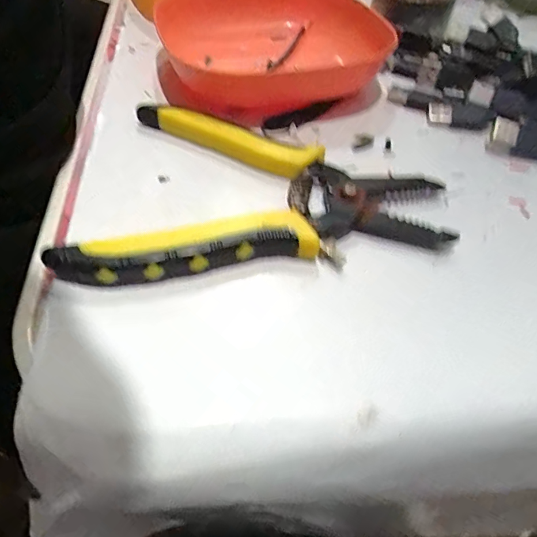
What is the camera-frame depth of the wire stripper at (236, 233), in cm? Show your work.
Edges: (55, 275), (457, 235)
Real span across the view ≈ 19.1 cm
Span in pixels = sqrt((457 - 55)^2 + (275 - 235)^2) = 404 px
Focal length ≈ 440 px
Depth = focal length * real span / span in pixels = 440 * 19.1 / 404 = 20.8 cm
